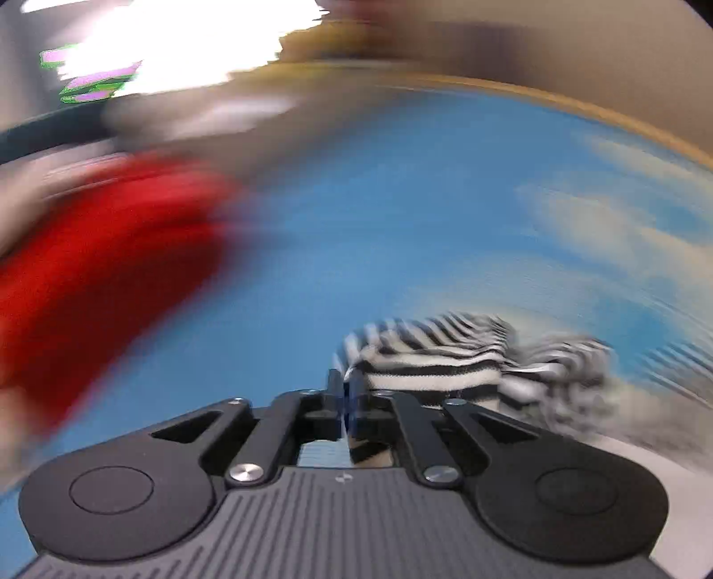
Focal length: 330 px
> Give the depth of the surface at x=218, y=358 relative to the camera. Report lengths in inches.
approximately 16.6in
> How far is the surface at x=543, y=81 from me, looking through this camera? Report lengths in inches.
approximately 34.2in
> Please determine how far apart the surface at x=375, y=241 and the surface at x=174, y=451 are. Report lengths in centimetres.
approximately 45.4cm
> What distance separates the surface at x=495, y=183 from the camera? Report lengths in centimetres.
approximately 51.1cm
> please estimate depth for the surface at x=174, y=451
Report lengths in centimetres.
approximately 6.1cm
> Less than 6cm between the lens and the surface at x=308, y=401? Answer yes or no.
no
